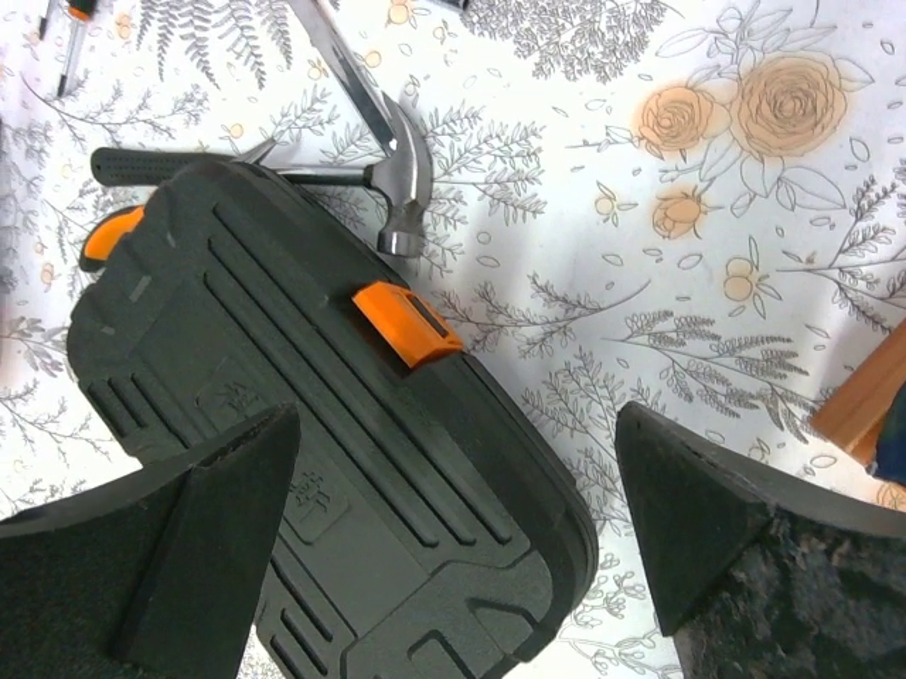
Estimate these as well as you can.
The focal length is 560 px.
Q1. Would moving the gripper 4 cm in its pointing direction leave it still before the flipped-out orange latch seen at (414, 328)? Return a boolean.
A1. true

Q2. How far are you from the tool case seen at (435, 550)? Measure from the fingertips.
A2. Around 7.4 cm, I'd say.

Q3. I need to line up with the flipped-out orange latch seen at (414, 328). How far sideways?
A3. From here, 1.6 cm left.

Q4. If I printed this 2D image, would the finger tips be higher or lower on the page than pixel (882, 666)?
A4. In the 2D image, the finger tips appear higher than pixel (882, 666).

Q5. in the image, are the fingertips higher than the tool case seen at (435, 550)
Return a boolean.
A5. True.

